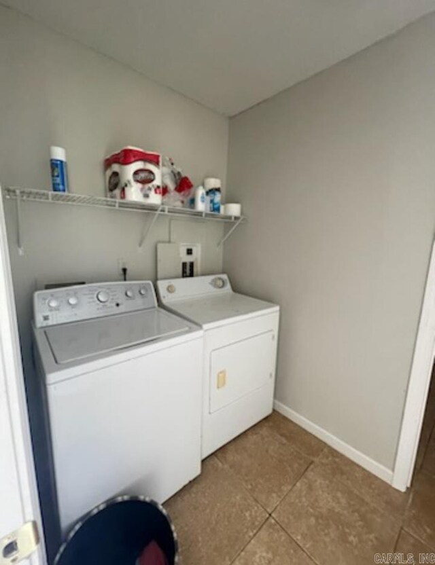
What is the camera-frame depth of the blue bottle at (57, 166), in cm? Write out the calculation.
Edges: (57, 146), (60, 192)
Actual size across the line of sight ≈ 24.0 cm
Size in pixels = √((60 − 57)² + (192 − 146)²) = 46 px
Focal length ≈ 260 px
Depth = focal length × actual size / size in pixels = 260 × 24.0 / 46 = 135.7 cm
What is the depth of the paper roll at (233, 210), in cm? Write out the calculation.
Edges: (224, 210), (241, 210)
Actual size across the line of sight ≈ 13.9 cm
Size in pixels = 241 − 224 = 17 px
Depth = focal length × actual size / size in pixels = 260 × 13.9 / 17 = 212.6 cm
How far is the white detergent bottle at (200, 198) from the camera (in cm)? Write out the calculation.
Edges: (200, 185), (200, 211)
Actual size across the line of sight ≈ 18.9 cm
Size in pixels = 211 − 185 = 26 px
Depth = focal length × actual size / size in pixels = 260 × 18.9 / 26 = 189.0 cm
